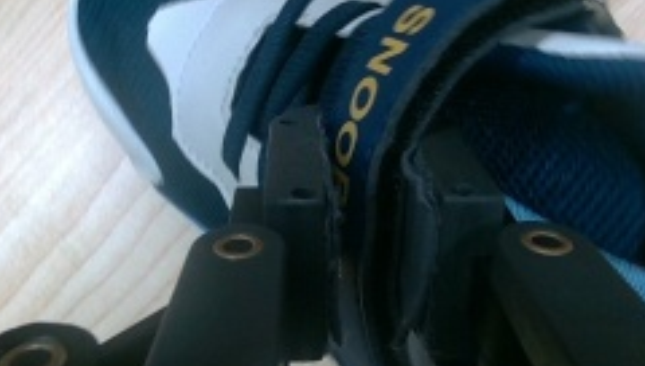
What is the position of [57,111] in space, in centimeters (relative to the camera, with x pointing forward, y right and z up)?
(20.1, -9.2, 2.5)

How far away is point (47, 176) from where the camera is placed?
202 millimetres

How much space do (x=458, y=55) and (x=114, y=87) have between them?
114mm

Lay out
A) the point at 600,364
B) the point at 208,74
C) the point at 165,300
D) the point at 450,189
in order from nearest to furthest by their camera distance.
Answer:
the point at 600,364 → the point at 450,189 → the point at 208,74 → the point at 165,300

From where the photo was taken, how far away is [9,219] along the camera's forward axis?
0.20 meters

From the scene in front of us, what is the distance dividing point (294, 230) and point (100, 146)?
136mm

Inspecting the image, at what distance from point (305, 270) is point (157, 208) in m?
0.12

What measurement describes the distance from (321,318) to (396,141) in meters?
0.03

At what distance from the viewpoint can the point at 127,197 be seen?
19.6 centimetres

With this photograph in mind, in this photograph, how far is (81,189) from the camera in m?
0.20

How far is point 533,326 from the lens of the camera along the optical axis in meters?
0.07

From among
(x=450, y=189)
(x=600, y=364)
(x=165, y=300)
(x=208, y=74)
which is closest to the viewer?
(x=600, y=364)

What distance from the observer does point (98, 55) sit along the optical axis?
172 mm

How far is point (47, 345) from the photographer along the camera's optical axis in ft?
0.20

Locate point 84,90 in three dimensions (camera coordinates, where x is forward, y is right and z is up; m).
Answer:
(0.199, -0.082, 0.032)

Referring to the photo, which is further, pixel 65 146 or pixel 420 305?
pixel 65 146

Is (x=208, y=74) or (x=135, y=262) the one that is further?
(x=135, y=262)

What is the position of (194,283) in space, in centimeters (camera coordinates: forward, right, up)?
(7.1, -1.5, -1.2)

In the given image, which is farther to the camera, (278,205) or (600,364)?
(278,205)

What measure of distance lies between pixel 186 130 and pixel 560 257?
0.12 m

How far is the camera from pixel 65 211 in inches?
7.89

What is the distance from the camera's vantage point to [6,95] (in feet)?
0.67

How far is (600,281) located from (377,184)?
0.04 metres
